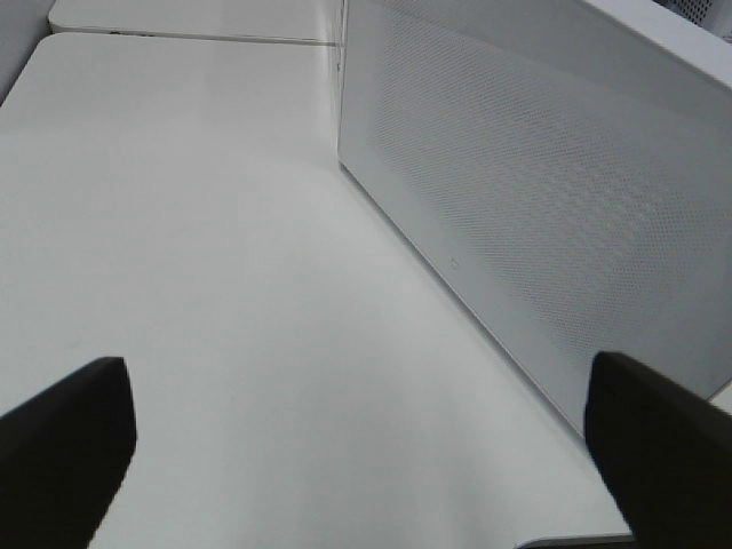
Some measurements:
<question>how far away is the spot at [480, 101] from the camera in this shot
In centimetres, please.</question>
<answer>34.2cm</answer>
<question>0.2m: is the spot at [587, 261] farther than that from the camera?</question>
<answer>Yes</answer>
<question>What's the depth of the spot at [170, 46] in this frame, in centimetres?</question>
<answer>65.7cm</answer>
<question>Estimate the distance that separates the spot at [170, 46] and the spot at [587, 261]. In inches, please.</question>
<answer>21.4in</answer>
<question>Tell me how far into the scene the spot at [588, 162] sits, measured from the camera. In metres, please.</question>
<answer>0.291m</answer>
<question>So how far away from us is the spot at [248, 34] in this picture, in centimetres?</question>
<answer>68.1cm</answer>
